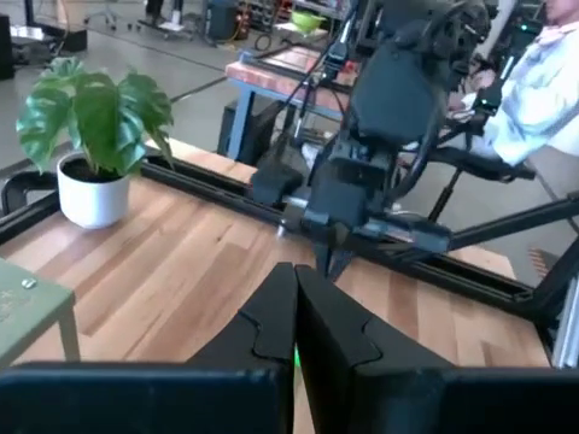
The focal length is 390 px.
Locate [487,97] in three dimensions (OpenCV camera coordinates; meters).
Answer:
(0.767, -0.467, 1.586)

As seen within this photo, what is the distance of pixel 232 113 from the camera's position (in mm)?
2111

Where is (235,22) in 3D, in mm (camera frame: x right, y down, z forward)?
(-800, -2863, 5686)

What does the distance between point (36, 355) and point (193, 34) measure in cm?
612.6

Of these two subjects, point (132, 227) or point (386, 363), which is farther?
point (132, 227)

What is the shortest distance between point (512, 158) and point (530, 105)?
0.23 metres

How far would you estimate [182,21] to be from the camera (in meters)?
5.58

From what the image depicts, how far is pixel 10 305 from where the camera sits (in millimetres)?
234

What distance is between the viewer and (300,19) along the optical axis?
1906 millimetres

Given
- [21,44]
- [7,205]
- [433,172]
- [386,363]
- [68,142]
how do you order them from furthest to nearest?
[21,44]
[433,172]
[7,205]
[68,142]
[386,363]

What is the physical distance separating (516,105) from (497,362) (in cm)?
142.7

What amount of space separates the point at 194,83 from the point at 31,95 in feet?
12.69

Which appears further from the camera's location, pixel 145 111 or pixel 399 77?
pixel 145 111

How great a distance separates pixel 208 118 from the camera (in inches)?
130.66

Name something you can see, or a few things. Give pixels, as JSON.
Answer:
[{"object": "person", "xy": [555, 72]}]

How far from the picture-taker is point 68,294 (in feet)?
0.83

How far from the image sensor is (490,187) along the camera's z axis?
3377 mm

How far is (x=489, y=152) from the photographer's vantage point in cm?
175.6
